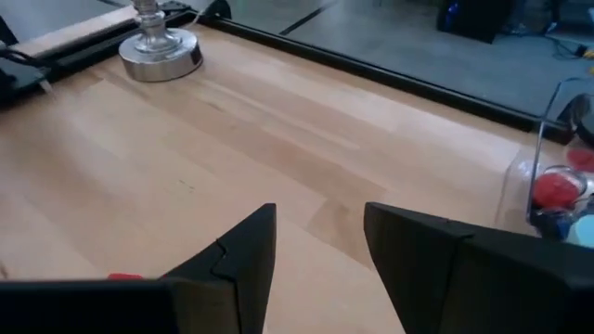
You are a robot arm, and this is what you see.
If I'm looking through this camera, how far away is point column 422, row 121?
41.7 centimeters
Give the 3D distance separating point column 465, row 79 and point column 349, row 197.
215.2 centimeters
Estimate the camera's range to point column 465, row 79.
206.2 centimeters
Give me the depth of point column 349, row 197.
33.0 centimeters
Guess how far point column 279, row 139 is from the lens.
39.2 centimeters
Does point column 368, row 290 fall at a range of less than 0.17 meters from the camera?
no
